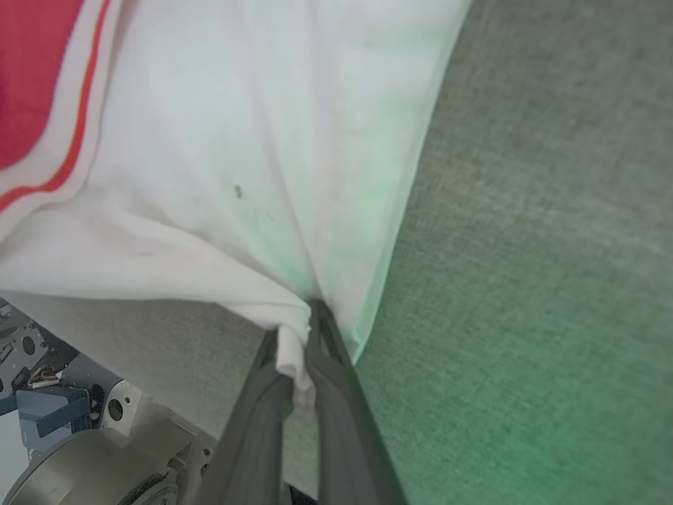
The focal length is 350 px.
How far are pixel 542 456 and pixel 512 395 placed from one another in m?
0.02

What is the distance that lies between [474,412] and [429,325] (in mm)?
23

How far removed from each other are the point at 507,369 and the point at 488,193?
3.9cm

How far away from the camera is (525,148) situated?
0.231ft

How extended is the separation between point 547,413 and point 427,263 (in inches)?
1.65

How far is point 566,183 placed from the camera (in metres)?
0.07

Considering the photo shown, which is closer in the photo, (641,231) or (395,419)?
(641,231)

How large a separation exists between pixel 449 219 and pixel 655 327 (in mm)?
43

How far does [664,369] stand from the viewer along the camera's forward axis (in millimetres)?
73

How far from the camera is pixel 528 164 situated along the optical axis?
71 mm

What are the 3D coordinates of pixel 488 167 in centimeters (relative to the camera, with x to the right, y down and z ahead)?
(3.0, -1.7, 7.3)

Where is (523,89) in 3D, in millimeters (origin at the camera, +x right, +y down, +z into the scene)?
(35, -31, 69)

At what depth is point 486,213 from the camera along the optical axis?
74mm

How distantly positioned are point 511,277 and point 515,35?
0.05 metres

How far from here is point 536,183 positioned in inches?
2.79

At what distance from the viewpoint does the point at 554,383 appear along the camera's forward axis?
7.9 centimetres

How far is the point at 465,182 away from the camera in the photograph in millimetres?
75

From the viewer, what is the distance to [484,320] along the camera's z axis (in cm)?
7.9

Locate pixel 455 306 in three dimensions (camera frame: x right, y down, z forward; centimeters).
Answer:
(2.6, 1.2, 8.0)

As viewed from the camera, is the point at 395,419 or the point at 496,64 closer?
the point at 496,64
